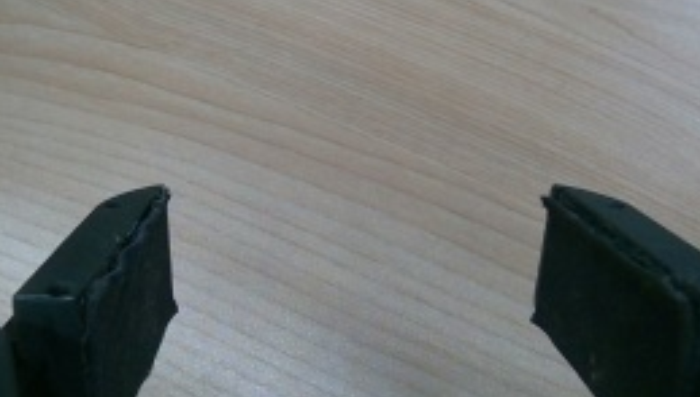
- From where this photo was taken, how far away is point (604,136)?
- 18.8 cm
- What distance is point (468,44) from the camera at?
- 20.4 cm
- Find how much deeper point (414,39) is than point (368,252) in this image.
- 4.5 cm
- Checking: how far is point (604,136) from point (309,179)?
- 9.4 cm
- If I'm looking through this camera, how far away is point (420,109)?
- 18.6 cm
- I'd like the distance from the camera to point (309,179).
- 16.7 cm
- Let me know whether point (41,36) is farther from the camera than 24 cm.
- no
